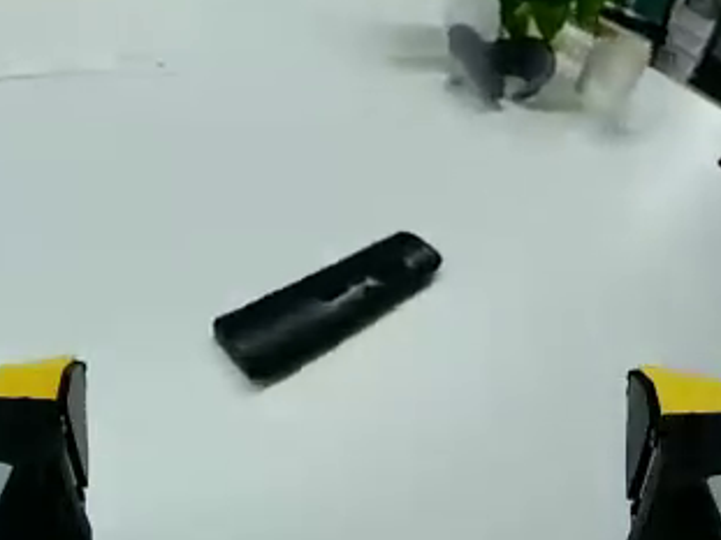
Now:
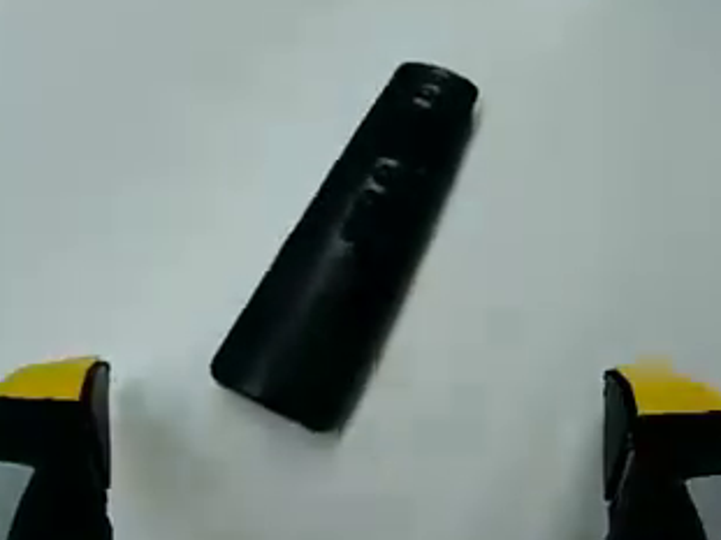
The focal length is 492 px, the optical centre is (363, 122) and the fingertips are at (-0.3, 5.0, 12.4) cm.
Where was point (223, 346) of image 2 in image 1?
[229, 314]
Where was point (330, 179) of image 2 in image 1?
[323, 271]
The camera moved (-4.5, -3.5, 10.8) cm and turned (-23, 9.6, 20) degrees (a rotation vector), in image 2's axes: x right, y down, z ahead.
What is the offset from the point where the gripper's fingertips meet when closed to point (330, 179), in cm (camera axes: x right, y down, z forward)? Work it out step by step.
In image 1: (323, 271)
Lens distortion: too large to triangulate
Estimated depth ≈ 18.0 cm
Right of the camera = (x − centre x) × depth / focal length = (330 − 363) × 18.0 / 492 = -1.2 cm
Down from the camera = (y − centre y) × depth / focal length = (179 − 122) × 18.0 / 492 = 2.1 cm
From the fingertips = (right, down, depth) − fingertips = (-1.2, 2.1, 18.0) − (-0.3, 5.0, 12.4) = (-0.9, -2.9, 5.6) cm
Would closing now pinch that exact spot? no
